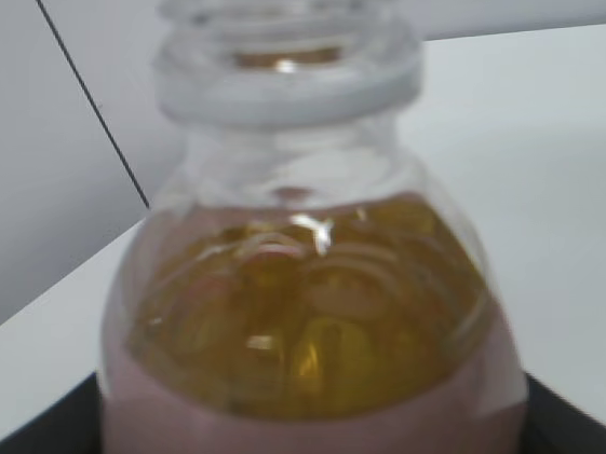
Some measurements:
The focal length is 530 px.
Relative to the camera, the surface at <102, 25> sits at a depth of 52.6 centimeters.
Between the surface at <90, 281> and the surface at <15, 260>, the object deeper in the scene is the surface at <15, 260>.
The distance from the surface at <15, 260> to the surface at <546, 126> is 47.6 centimeters.
The straight-line distance between the surface at <102, 25> and the surface at <90, 281> is 26.9 centimeters.
The distance between the lens and the surface at <95, 54> is 52.9 centimeters.
Between the surface at <67, 363> and the surface at <546, 126>, the object deeper in the scene is the surface at <546, 126>.
